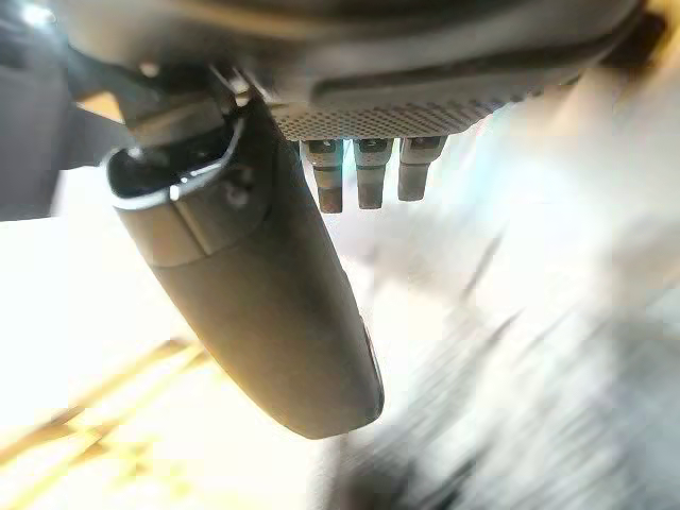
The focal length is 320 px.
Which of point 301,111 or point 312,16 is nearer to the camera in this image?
point 312,16

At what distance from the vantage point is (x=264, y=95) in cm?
5.7

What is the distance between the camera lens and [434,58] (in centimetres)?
5.6

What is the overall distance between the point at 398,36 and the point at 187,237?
0.152 feet

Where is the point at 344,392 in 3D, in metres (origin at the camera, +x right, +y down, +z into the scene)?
(0.002, 0.034, 0.087)

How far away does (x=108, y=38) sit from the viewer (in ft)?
0.142

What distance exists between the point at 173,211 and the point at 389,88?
1.76 inches

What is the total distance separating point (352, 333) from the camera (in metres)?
0.082

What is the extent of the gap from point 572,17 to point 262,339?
78 millimetres

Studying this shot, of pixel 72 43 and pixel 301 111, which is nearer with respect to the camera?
pixel 72 43

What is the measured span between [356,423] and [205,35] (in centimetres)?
10.0

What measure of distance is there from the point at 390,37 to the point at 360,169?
0.117m

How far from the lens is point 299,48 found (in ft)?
0.159

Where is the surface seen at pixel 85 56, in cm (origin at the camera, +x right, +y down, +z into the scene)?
(-3.6, -2.9, 4.5)

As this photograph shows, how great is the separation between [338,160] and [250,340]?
105 mm

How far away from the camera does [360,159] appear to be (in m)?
0.156

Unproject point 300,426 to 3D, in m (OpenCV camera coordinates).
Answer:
(-0.011, 0.046, 0.093)

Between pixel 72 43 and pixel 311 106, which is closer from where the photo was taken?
pixel 72 43

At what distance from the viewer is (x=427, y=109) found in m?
0.074

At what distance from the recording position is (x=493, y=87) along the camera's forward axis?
68 mm

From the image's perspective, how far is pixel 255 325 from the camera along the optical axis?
0.067m
